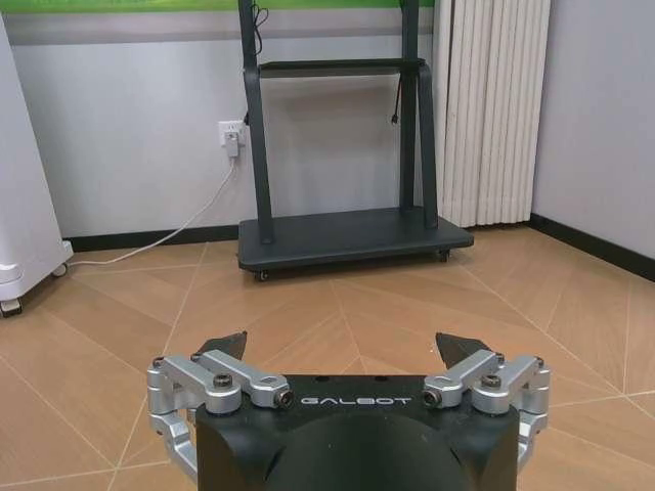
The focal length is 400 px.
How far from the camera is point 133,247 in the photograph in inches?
58.68

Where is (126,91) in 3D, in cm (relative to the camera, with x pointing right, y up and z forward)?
(-65.8, 52.8, 133.1)

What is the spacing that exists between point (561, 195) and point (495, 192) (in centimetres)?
21.2

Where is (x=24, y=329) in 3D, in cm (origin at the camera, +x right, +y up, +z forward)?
(-71.3, -19.4, 94.8)

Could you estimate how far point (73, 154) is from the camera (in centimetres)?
137.0

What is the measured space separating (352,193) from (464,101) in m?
0.505

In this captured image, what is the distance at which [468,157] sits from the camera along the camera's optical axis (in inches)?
55.46

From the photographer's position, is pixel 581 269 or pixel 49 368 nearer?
pixel 49 368

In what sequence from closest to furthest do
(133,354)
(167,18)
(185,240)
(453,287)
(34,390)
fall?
(34,390) → (133,354) → (453,287) → (167,18) → (185,240)

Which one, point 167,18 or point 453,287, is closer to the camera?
point 453,287

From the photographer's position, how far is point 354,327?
0.901 m

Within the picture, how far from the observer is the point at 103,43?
1.277m

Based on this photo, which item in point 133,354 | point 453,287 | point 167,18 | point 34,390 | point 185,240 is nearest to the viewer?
point 34,390

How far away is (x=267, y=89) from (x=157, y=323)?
87.4 cm

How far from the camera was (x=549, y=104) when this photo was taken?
4.549ft

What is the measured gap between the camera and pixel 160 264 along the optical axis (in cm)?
132.6

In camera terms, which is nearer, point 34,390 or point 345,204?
point 34,390

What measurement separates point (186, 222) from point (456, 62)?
3.597 feet

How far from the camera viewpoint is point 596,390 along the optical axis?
2.234 ft

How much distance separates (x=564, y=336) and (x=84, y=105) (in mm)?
1545

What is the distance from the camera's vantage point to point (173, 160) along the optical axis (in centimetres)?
142.3

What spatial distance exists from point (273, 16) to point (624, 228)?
50.27 inches

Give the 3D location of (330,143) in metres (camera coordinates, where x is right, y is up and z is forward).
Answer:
(0.027, 0.389, 1.480)
